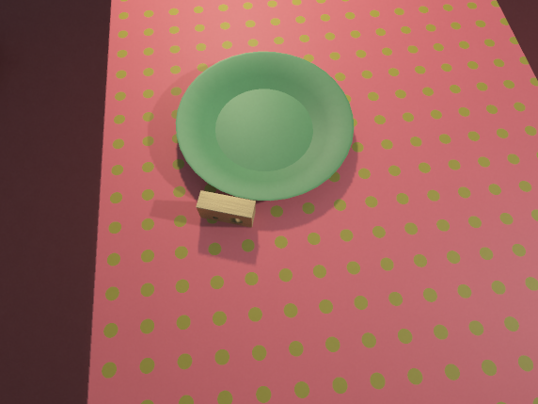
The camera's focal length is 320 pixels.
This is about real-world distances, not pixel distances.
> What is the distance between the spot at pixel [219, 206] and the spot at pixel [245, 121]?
Approximately 14.0 centimeters
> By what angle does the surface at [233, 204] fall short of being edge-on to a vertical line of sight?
Approximately 90°
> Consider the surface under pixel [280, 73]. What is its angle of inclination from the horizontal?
Approximately 24°
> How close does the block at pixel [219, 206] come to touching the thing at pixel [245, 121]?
Approximately 0.5 centimeters
